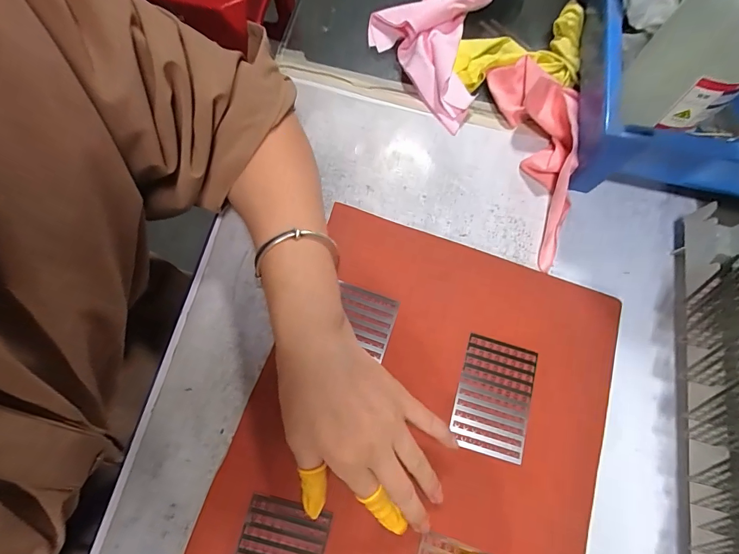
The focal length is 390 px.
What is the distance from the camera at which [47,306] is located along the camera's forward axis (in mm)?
171

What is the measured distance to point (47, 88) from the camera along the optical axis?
157 millimetres

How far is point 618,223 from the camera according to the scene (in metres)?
0.364

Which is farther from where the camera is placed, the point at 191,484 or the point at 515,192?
the point at 515,192

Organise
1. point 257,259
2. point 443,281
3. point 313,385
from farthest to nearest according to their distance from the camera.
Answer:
point 443,281 > point 257,259 > point 313,385

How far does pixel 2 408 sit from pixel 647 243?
0.463m

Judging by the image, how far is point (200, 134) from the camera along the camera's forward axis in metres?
0.245

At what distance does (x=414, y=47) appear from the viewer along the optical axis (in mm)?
398

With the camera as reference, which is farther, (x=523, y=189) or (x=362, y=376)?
(x=523, y=189)

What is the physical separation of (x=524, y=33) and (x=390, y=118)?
0.203 m

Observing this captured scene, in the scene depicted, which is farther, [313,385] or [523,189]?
[523,189]

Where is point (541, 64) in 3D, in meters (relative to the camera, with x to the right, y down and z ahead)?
(0.172, -0.213, 0.394)

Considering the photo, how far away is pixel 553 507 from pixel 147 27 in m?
0.402

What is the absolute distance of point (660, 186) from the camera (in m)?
0.380

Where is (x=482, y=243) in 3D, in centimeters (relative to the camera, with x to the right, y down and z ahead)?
(10.0, -3.0, 35.1)

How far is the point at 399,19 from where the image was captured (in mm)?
399

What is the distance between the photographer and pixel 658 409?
1.042ft

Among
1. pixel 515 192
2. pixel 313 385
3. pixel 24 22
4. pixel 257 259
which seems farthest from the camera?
pixel 515 192

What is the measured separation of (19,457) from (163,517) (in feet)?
0.430

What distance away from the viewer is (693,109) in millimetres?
277

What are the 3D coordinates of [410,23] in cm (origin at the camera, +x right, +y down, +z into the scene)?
(4.1, -25.2, 39.1)

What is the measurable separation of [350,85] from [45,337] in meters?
0.335

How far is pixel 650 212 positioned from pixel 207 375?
0.418 m
